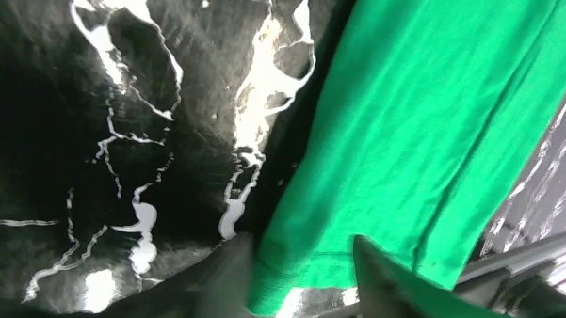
left/right shift for the green cloth seen at (457, 61) (millimetres; count right as positive) ... 75
